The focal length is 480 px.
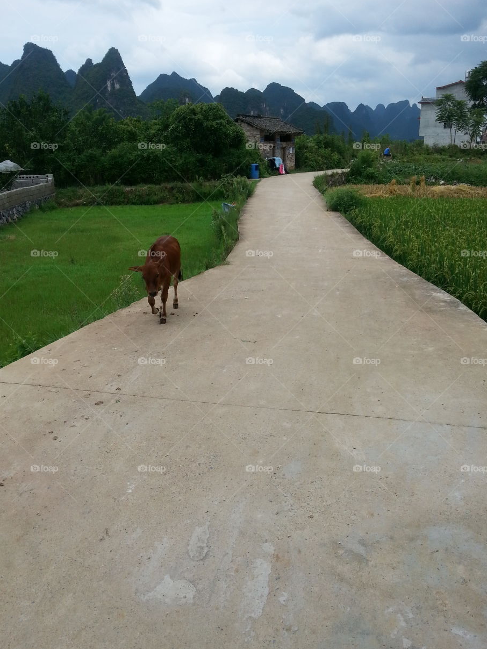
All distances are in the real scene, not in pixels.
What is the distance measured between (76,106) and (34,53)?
1659 centimetres

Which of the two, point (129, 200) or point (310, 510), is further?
point (129, 200)

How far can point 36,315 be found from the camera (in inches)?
257

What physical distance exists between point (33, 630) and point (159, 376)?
94.0 inches

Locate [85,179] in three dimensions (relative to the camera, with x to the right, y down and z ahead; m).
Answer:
(-7.26, -6.65, 22.33)

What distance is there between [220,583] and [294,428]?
1358 mm

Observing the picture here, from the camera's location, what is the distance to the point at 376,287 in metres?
6.83

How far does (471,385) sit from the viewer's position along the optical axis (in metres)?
3.92

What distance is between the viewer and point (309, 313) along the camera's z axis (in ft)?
18.9

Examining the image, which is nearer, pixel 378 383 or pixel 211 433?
pixel 211 433

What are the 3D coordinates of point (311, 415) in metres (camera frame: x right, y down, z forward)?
(0.50, 0.67, 3.55)

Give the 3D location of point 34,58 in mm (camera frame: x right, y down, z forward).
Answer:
(-24958, -31735, 58437)

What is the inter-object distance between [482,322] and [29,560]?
4875 mm

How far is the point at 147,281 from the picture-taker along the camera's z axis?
521 cm

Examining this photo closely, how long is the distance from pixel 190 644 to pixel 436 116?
1898 inches

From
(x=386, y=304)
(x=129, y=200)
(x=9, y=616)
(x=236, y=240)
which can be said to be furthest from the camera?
(x=129, y=200)

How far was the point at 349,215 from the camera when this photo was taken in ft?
43.2

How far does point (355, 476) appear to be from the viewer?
9.49 ft

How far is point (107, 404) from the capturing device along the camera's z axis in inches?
149

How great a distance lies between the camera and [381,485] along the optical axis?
9.21 feet

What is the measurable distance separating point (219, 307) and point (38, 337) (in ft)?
7.07

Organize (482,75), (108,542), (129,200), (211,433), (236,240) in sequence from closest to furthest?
(108,542)
(211,433)
(236,240)
(129,200)
(482,75)
